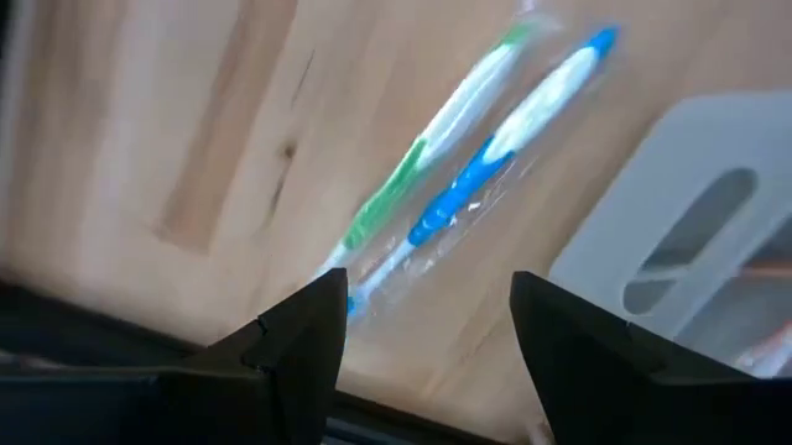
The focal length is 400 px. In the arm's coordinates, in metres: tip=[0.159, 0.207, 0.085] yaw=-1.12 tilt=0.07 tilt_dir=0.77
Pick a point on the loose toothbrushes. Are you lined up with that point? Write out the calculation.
Loose toothbrushes: at (477, 186)
Going straight down, the gripper lands at: (425, 218)
Error right in the picture ≈ 0.022 m
Error up in the picture ≈ 0.016 m
Picture right, in the arm's axes = (cos(yaw), sin(yaw)) = (cos(-1.12), sin(-1.12)) = (0.436, -0.900)
Picture up, in the arm's axes = (-sin(yaw), cos(yaw)) = (0.900, 0.436)
Move = error right · picture right + error up · picture up = 0.022 · (0.436, -0.900) + 0.016 · (0.900, 0.436) = (0.024, -0.013) m
New position = tip + move = (0.159, 0.207) + (0.024, -0.013) = (0.183, 0.194) m
Length of the move = √(0.024² + (-0.013)²) = 0.027 m
Lined up (within 0.02 m)? 0.027 ≥ 0.02, so no
